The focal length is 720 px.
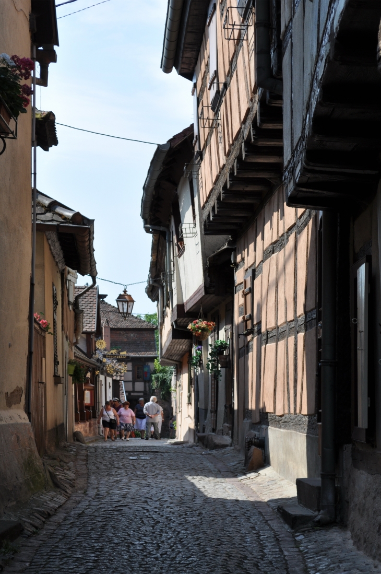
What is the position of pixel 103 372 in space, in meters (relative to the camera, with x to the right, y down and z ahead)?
(-4.34, 4.27, 35.88)

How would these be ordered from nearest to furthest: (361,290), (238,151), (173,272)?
(361,290) → (238,151) → (173,272)

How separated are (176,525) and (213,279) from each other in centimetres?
823

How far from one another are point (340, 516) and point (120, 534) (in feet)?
5.70

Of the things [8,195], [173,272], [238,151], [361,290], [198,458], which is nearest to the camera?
[361,290]

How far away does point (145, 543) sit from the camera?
17.4 ft

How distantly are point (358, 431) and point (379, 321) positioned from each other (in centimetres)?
86

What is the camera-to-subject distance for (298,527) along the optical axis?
5762mm

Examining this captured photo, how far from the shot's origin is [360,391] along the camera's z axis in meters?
5.12

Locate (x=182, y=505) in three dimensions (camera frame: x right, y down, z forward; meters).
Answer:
(-0.08, 2.12, 6.96)

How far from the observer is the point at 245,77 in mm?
8430

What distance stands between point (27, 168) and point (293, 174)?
4451mm

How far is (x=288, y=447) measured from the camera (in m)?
8.06

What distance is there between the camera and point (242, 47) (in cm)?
872

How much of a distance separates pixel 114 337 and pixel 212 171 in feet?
150

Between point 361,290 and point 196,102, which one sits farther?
point 196,102

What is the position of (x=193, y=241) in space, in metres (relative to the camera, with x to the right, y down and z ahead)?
(0.07, -0.98, 15.27)

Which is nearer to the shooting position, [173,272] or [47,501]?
[47,501]

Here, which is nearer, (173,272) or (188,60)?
(188,60)

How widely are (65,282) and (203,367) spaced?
4.01 metres

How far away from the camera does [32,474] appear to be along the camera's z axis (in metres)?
7.31

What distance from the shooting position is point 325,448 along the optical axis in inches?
230

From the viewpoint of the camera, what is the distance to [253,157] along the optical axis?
8.37 metres
